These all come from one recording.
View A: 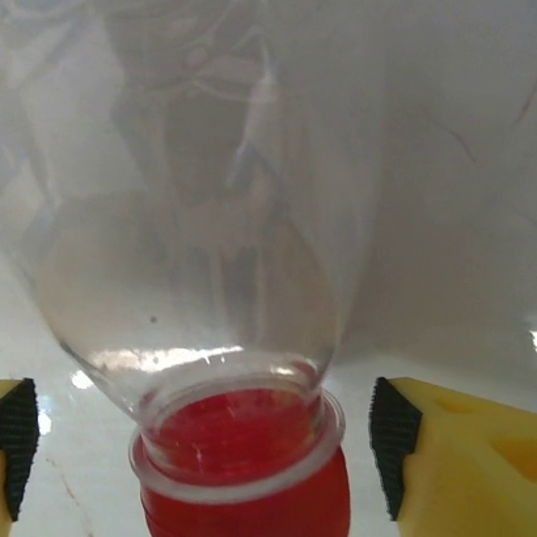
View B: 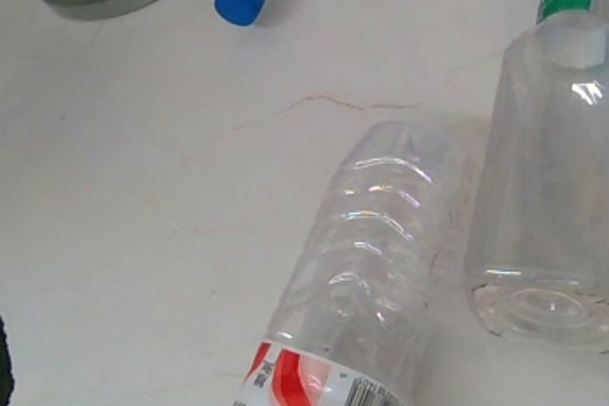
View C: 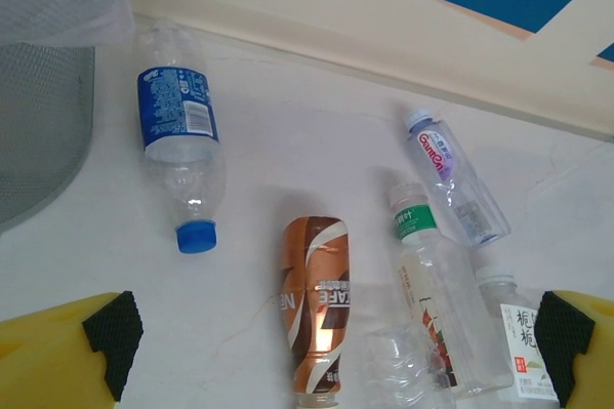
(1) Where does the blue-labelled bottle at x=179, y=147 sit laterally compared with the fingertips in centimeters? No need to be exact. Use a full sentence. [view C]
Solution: The lateral move that lines the hand up with the blue-labelled bottle at x=179, y=147 is 13cm to the left.
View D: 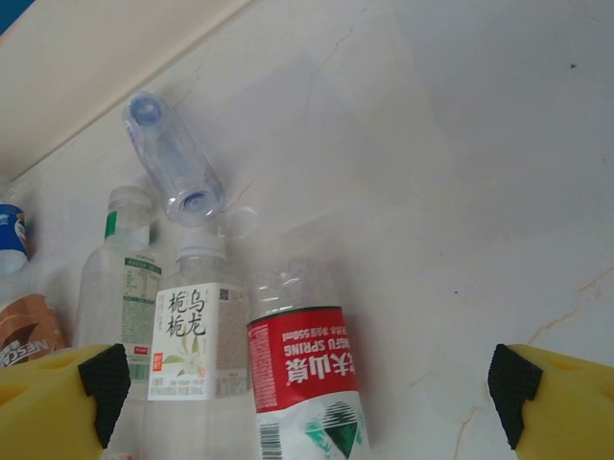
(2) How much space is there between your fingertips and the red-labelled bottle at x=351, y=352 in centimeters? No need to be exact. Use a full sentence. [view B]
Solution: The distance separating the red-labelled bottle at x=351, y=352 from the fingertips is 17cm.
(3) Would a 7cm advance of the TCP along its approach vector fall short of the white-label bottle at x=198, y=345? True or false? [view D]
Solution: True
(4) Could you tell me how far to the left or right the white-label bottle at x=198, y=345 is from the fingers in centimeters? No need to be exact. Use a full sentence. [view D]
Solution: Measured sideways from the fingers, the position of the white-label bottle at x=198, y=345 is 8cm to the left.
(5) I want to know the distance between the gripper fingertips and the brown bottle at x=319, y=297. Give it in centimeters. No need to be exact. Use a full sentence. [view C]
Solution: The Euclidean distance from the gripper fingertips to the brown bottle at x=319, y=297 is 24cm.
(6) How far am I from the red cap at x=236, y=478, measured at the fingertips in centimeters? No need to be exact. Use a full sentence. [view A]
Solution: Measured from the fingertips, the red cap at x=236, y=478 is 2cm away.
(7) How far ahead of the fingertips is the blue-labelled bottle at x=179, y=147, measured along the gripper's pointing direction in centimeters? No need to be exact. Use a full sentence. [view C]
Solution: The approach depth from the fingertips to the blue-labelled bottle at x=179, y=147 is about 25cm.
